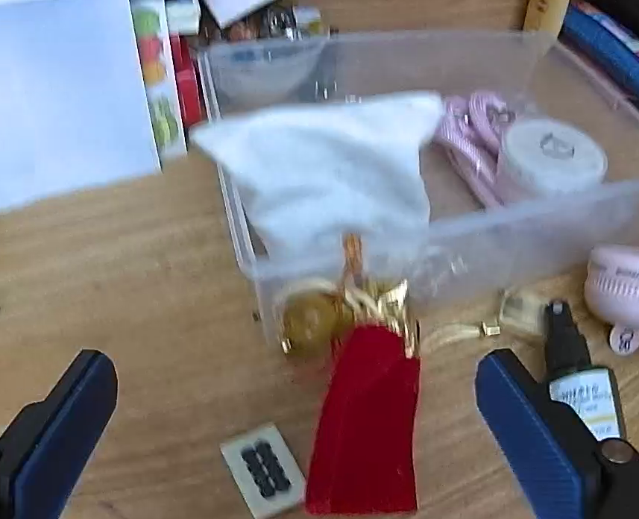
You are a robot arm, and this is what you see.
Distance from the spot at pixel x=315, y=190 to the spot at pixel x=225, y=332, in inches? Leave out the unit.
3.1

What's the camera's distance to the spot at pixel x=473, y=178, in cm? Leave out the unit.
27.3

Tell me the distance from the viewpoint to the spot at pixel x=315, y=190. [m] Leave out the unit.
0.203

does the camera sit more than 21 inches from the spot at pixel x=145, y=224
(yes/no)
no

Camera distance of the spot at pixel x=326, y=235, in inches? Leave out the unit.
8.1

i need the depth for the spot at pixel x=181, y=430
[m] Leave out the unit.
0.184

